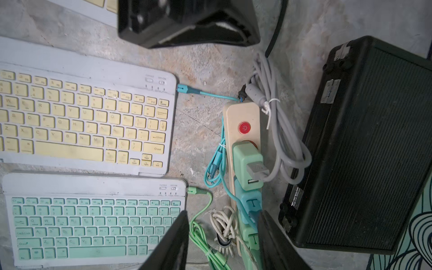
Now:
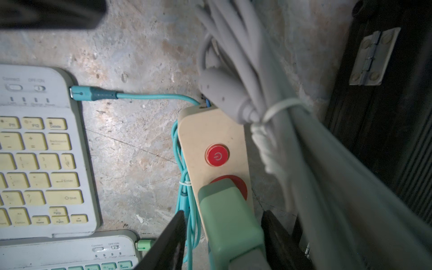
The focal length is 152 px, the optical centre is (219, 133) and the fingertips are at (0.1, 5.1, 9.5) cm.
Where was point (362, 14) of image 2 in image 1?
[327, 70]
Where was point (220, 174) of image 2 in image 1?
[244, 139]
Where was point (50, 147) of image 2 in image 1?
[156, 115]
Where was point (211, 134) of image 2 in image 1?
[243, 115]
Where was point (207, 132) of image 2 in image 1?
[241, 114]
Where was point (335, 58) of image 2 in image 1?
[314, 89]
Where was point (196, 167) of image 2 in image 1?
[233, 132]
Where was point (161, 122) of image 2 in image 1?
[218, 110]
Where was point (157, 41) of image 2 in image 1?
[225, 67]
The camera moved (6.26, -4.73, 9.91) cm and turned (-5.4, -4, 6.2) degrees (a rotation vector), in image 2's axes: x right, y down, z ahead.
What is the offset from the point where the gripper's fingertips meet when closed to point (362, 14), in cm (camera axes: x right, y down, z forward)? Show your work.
Match in image 1: (327, 70)
Lens distortion: small
Corrected for the turn = (327, 70) rotated by (5.4, 4, -6.2) degrees = (341, 35)
Shift in x = 341 - 362 = -21 px
Pixels from centre = 341 - 219 = 122 px
Depth = (focal length × move right - pixels from centre × move ahead) / shift = (152 × 6.26 - 122 × 9.91) / (-21) = (951.52 - 1209.02) / (-21) = -257.5 / (-21) = 12.3 cm
Right of the camera ≈ 11.6 cm
Down from the camera ≈ -9.1 cm
Offset = (right, down, depth) - fingertips = (11.6, -9.1, 12.3) - (0.1, 5.1, 9.5) = (11.5, -14.2, 2.8) cm
If I closed now, would that point be between the fingertips? no
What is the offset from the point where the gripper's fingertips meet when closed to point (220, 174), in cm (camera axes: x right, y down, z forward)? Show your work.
Match in image 1: (244, 139)
Lens distortion: small
Corrected for the turn = (244, 139) rotated by (5.4, 4, -6.2) degrees = (255, 121)
Shift in y = 121 - 174 = -53 px
Pixels from centre = 121 - 133 = -12 px
Depth = (focal length × move down - pixels from centre × move ahead) / shift = (152 × (-4.73) - (-12) × 9.91) / (-53) = (-718.96 - (-118.92)) / (-53) = -600.04 / (-53) = 11.3 cm
Right of the camera ≈ 0.0 cm
Down from the camera ≈ 2.9 cm
Offset = (right, down, depth) - fingertips = (0.0, 2.9, 11.3) - (0.1, 5.1, 9.5) = (-0.1, -2.2, 1.8) cm
If I closed now, would that point be between the fingertips? no
